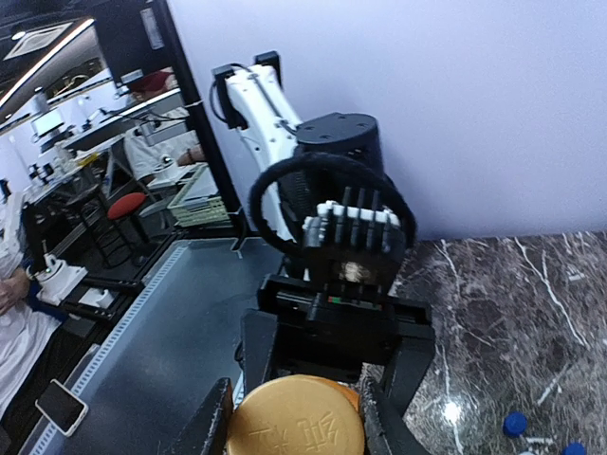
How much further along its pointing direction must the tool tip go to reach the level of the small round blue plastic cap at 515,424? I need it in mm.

Around 95 millimeters forward.

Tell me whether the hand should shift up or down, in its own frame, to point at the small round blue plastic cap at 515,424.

Shift down.

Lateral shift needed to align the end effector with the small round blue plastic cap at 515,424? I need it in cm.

My estimate is 27.4 centimeters right.

